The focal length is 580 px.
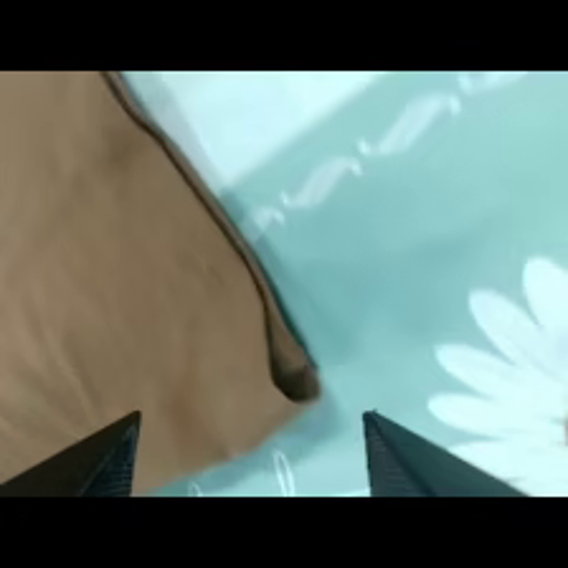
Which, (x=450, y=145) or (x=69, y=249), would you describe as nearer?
(x=450, y=145)

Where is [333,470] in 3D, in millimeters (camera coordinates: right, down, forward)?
(36, 64, 242)

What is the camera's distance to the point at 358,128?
7.37 inches

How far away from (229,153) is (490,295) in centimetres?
10.7

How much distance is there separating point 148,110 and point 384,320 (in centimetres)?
12.6

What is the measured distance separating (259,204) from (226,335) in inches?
2.37

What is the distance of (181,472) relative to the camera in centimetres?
30.4

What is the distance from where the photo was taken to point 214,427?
275mm

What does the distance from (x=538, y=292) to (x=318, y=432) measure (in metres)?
0.105

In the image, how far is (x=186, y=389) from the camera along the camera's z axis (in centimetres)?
27.6

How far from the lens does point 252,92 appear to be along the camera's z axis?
0.207 meters

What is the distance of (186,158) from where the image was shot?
232 millimetres

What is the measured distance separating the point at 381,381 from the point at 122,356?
5.53 inches

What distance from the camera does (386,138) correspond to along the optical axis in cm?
18.2

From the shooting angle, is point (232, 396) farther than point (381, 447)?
Yes

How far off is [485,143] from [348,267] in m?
0.059

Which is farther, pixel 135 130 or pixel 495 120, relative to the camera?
pixel 135 130

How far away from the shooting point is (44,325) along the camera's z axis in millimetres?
328

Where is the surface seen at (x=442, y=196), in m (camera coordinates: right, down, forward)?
(0.060, -0.036, 0.177)

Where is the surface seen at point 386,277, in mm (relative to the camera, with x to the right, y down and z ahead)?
(47, -13, 196)

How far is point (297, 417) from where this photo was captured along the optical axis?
242 millimetres
